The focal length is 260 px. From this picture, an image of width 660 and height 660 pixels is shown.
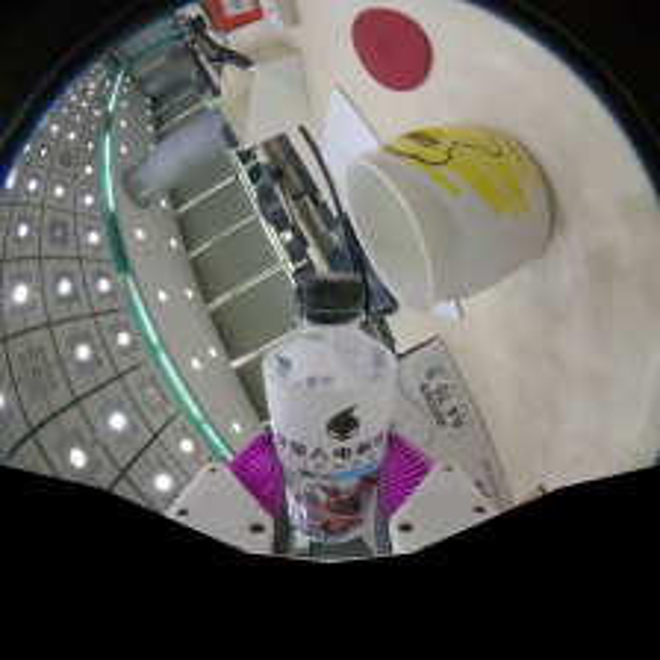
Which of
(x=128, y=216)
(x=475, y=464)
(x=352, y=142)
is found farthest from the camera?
(x=128, y=216)

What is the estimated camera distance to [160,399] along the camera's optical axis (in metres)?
2.493

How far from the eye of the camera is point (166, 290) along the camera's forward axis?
144.23 inches

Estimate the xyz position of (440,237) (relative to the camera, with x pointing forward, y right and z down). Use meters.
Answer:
(0.076, 0.036, -0.030)

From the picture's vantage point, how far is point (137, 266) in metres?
2.961

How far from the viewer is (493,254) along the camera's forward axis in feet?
0.273

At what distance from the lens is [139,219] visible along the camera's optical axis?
332.3 centimetres

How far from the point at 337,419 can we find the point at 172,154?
4.844 meters

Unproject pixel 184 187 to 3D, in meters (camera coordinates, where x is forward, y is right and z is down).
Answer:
(4.931, -3.709, -3.560)

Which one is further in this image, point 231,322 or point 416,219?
point 231,322

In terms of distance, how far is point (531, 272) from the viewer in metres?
0.120

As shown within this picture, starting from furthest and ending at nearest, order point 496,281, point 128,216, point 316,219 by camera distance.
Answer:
point 128,216 → point 316,219 → point 496,281

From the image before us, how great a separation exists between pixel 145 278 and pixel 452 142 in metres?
4.262

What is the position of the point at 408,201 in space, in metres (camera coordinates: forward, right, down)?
(0.071, 0.024, -0.040)

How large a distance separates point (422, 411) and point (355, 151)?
33.7 cm

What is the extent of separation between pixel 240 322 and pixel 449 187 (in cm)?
532.8

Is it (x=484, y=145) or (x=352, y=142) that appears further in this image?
(x=352, y=142)

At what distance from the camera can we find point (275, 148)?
1.398 meters

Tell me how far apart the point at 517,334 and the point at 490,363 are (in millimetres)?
70

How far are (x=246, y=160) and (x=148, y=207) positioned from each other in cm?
252.9

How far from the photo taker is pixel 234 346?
5.050 m

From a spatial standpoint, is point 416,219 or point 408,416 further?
point 408,416

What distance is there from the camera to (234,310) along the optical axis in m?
5.037
